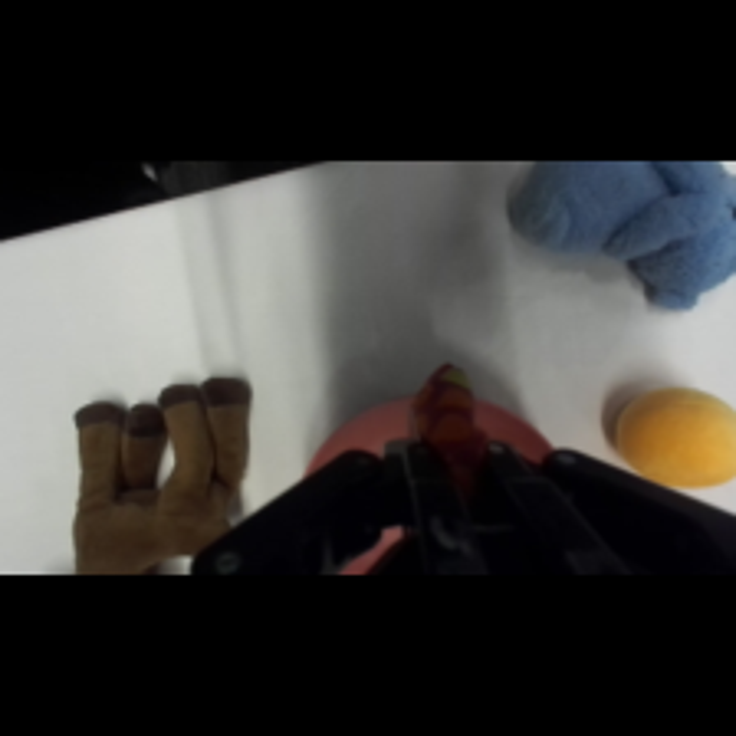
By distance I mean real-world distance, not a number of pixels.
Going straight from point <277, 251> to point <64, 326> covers 17.6 cm.
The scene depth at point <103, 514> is 26.4 cm.
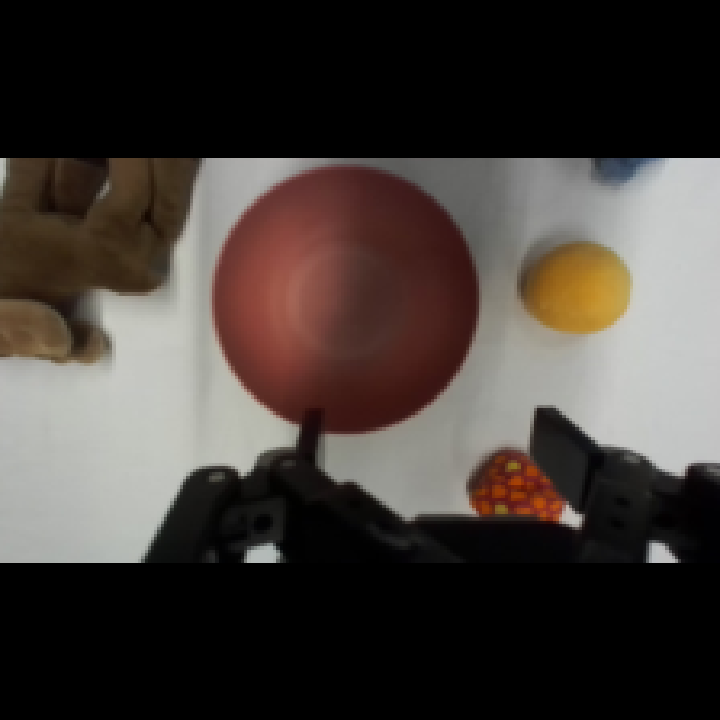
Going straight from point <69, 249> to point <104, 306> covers 6.7 cm.
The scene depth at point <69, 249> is 25.6 cm.
